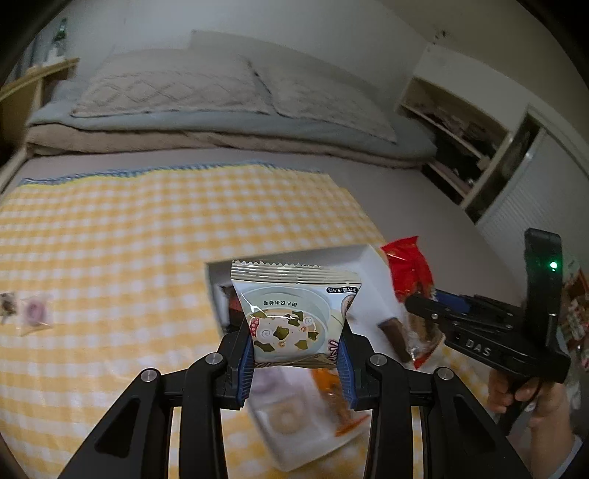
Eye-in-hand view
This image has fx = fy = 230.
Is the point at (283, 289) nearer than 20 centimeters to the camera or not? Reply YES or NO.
YES.

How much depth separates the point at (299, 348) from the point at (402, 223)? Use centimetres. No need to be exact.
~63 centimeters.

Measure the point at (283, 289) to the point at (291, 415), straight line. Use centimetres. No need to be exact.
~22 centimeters.

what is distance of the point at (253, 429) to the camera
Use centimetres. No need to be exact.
~21 centimeters.

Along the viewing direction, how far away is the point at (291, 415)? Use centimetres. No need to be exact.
~24 centimeters.

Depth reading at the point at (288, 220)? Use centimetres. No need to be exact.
~50 centimeters.

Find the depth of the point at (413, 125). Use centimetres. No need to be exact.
~119 centimeters.

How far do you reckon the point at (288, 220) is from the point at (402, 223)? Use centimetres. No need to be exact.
~45 centimeters.

